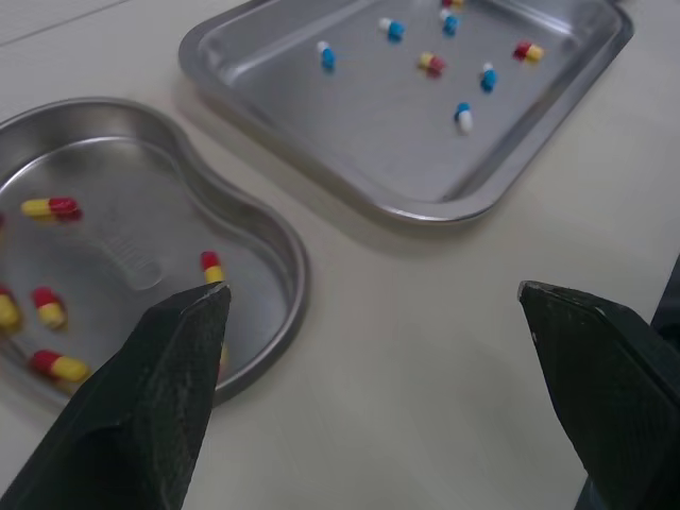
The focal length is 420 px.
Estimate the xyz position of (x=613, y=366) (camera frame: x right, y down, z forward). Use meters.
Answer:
(0.044, 0.018, 0.068)

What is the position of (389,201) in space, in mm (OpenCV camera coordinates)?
(20, -24, 193)

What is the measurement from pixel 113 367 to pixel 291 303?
0.390 ft

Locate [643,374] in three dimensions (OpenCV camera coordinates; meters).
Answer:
(0.044, 0.018, 0.062)

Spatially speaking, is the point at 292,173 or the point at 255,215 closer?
the point at 255,215

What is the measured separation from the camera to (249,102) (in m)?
0.224

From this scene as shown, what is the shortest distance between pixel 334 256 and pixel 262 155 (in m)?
0.077

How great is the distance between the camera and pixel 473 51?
12.50 inches

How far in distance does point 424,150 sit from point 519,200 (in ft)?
0.201

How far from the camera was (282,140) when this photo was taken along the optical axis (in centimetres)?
20.8

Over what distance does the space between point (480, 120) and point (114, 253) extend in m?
0.226

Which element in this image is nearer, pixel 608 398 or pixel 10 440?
pixel 608 398

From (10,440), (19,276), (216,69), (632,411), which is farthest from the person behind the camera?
(216,69)

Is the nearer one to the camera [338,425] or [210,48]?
[338,425]

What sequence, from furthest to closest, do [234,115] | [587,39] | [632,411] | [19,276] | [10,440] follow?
[587,39] > [234,115] > [19,276] > [10,440] > [632,411]

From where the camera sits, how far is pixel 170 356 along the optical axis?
6.6 cm

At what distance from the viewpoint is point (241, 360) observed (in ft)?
0.538

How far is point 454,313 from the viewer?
18.8 centimetres

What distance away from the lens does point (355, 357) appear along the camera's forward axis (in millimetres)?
173

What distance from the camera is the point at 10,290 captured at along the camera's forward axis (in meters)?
0.170

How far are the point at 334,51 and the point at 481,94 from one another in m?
0.108

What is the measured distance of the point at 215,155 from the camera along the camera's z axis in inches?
8.98

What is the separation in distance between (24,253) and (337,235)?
138 millimetres
